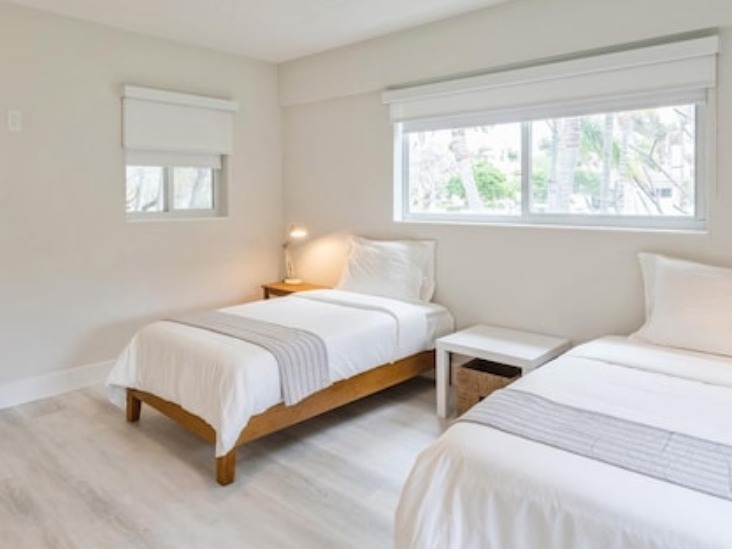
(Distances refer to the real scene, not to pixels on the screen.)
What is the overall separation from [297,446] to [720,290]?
2158 millimetres

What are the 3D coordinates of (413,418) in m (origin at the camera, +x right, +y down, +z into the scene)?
(0.26, 0.84, 3.29)

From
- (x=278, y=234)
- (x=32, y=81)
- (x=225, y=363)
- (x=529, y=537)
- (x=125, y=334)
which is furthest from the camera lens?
(x=278, y=234)

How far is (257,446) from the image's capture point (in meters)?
2.83

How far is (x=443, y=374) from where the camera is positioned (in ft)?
10.9

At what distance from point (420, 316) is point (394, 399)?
564 millimetres

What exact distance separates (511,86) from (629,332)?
1599mm

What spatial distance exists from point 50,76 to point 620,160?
3.51 metres

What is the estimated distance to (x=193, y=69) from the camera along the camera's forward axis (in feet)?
13.0

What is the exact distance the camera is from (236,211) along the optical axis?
14.5 ft

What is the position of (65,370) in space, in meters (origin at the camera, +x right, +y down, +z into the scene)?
(-2.00, 0.65, 3.38)

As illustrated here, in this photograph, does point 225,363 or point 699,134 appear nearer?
point 225,363

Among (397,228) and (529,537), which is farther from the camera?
(397,228)

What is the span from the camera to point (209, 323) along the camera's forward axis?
2.98 meters

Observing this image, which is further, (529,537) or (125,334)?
(125,334)

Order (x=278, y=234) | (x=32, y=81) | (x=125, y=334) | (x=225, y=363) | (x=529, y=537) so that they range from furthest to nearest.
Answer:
(x=278, y=234) → (x=125, y=334) → (x=32, y=81) → (x=225, y=363) → (x=529, y=537)

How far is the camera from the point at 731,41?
2.83 meters

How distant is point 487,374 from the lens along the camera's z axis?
3.15 meters

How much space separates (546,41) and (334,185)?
1.89m

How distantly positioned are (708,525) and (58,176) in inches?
139

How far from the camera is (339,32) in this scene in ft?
12.5

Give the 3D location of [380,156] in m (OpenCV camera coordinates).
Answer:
(0.09, -0.91, 4.16)

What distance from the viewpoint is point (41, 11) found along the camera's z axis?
3.03 meters
